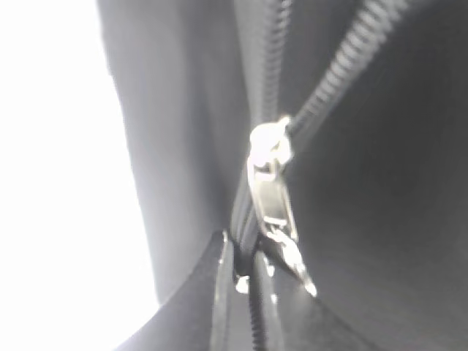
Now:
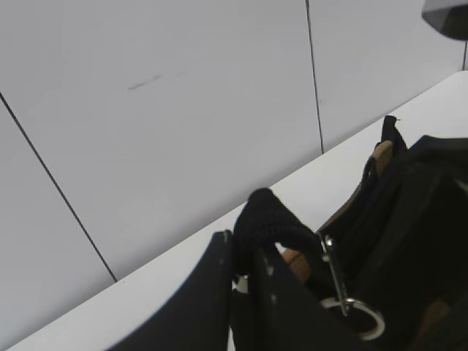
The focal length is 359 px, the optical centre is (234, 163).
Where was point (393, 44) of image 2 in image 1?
out of view
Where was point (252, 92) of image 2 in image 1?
out of view
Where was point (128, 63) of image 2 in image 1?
out of view
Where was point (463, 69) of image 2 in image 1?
out of view
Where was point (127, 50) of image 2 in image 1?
out of view
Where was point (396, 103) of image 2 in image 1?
out of view
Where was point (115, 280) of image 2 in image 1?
out of view
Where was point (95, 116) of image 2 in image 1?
out of view
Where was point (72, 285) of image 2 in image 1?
out of view
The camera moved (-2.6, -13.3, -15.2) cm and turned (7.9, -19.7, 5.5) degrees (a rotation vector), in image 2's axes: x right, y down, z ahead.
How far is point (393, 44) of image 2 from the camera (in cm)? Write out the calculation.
Same point in image 1: out of view, so can't triangulate
Depth ≈ 62.0 cm
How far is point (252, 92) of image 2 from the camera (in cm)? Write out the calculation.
Same point in image 1: out of view, so can't triangulate
Depth ≈ 50.4 cm
